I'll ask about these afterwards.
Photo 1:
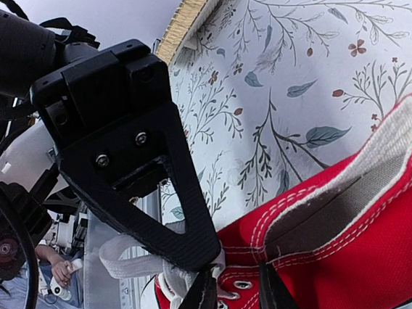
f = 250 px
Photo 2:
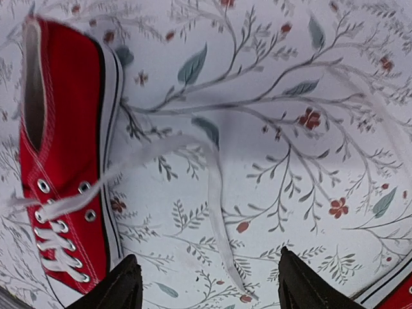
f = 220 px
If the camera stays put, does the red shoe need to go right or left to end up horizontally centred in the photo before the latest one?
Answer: left
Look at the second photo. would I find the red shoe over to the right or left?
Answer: left
